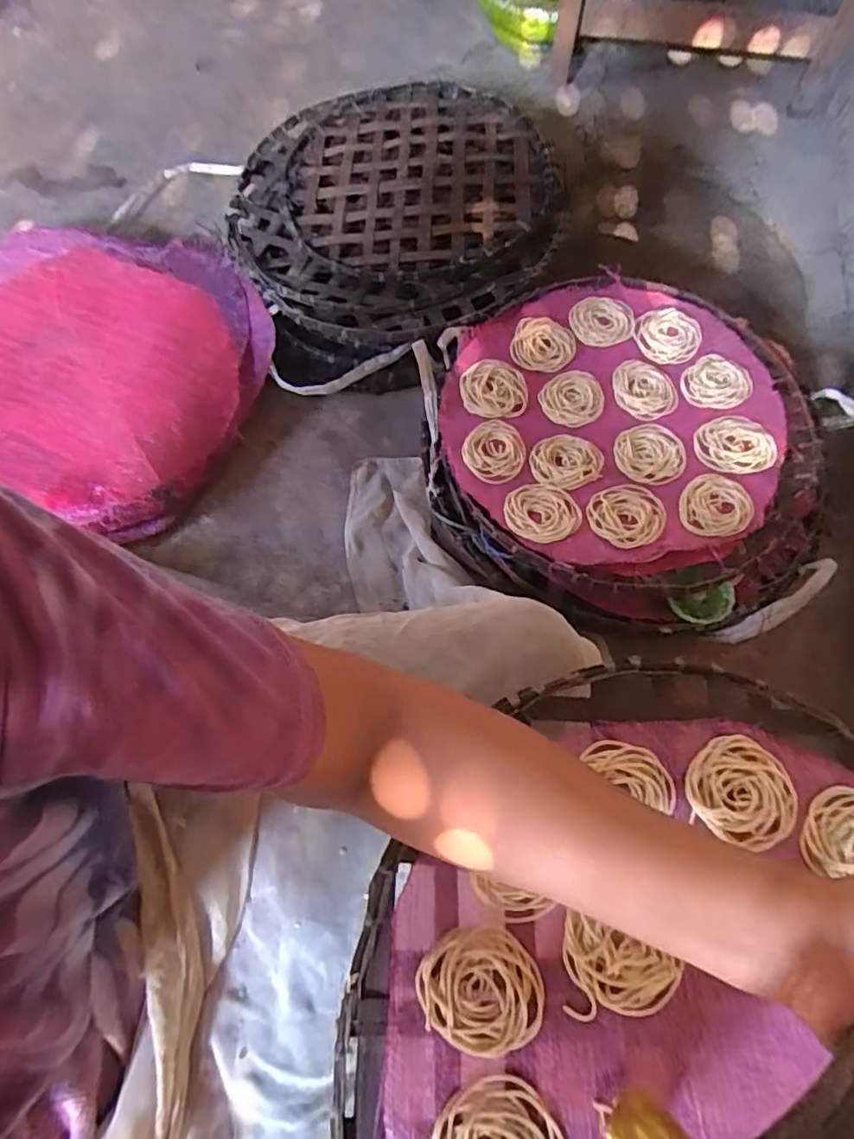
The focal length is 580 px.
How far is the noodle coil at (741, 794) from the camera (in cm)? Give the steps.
Opposite edges: (742, 734), (742, 848)
Physical span: about 7.2 cm
Span in the image = 848 - 734 = 114 px
Distance = focal length * physical span / span in the image = 580 * 7.2 / 114 = 36.6 cm
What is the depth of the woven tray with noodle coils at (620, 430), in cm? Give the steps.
Opposite edges: (423, 453), (824, 453)
Physical span: about 43.1 cm
Span in the image = 824 - 423 = 401 px
Distance = focal length * physical span / span in the image = 580 * 43.1 / 401 = 62.3 cm
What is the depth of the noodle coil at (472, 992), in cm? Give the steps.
Opposite edges: (479, 926), (479, 1058)
Physical span: about 7.5 cm
Span in the image = 1058 - 926 = 132 px
Distance = focal length * physical span / span in the image = 580 * 7.5 / 132 = 33.0 cm
